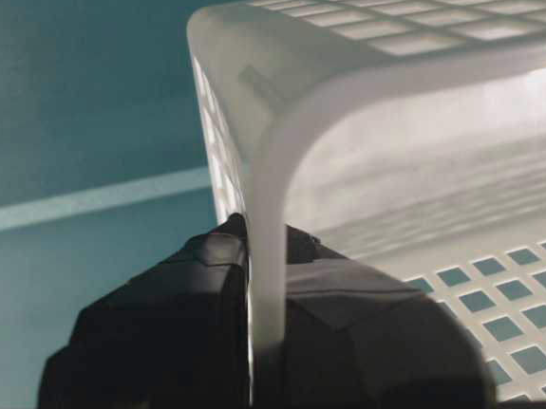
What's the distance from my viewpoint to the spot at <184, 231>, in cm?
35.3

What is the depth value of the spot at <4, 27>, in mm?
276

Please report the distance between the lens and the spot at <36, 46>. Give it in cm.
28.4

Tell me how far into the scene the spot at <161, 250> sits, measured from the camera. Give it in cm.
35.4

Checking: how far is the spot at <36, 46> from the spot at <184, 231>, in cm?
12.9

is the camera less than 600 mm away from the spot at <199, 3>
Yep

